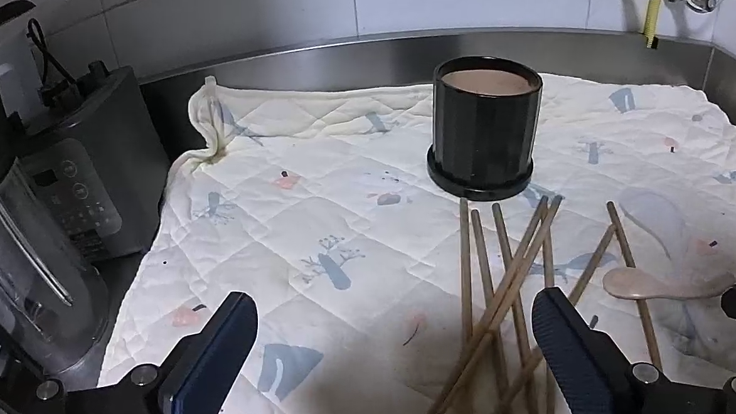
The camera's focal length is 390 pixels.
how wide the black round holder at 488,100 is (millimetres)? Answer in JSON. -> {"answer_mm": 97}
Distance from the quilted cloth at 310,204 to the black round holder at 488,100 (millimetres)? Answer in JSON. -> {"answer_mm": 195}
